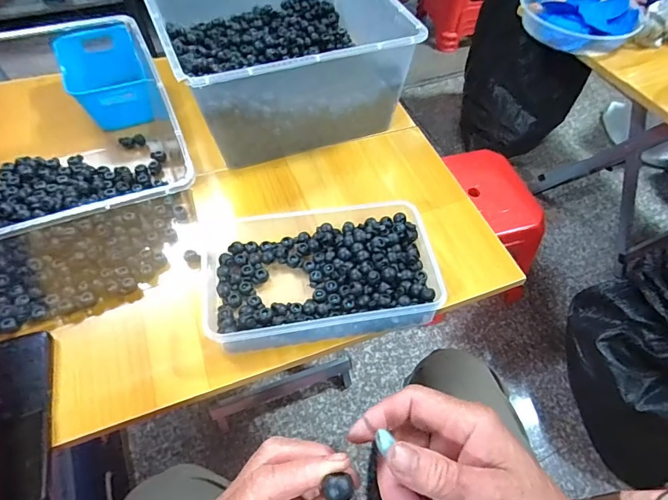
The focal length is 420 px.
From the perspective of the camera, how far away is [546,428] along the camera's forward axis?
32.80 inches

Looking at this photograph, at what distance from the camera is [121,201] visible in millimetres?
352

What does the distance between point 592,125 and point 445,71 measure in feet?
1.906

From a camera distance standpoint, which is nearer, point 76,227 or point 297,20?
point 76,227

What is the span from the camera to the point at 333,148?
60.5cm

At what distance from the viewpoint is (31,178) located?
558 millimetres

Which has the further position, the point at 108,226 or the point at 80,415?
the point at 108,226

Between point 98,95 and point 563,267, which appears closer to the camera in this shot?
point 98,95

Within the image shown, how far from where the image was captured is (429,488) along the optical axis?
0.193 m

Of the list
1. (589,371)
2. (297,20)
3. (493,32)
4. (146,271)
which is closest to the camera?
(146,271)

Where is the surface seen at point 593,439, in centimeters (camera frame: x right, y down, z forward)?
(54.3, 39.5, 80.0)

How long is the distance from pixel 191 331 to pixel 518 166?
3.966 feet

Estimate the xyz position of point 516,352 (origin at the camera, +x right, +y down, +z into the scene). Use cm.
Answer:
(43.0, 24.3, 93.3)

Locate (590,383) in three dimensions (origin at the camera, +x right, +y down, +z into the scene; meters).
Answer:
(0.516, 0.270, 0.778)

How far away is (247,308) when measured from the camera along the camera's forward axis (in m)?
0.439

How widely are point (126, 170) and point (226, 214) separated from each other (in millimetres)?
143

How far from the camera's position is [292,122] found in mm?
557

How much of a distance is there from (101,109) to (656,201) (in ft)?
4.763

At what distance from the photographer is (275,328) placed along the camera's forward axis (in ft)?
1.343

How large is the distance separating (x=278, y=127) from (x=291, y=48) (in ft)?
0.636

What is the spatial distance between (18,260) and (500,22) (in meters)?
1.237

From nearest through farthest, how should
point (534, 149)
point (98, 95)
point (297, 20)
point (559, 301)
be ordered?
point (98, 95) < point (297, 20) < point (559, 301) < point (534, 149)

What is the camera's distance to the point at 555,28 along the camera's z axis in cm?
78.2
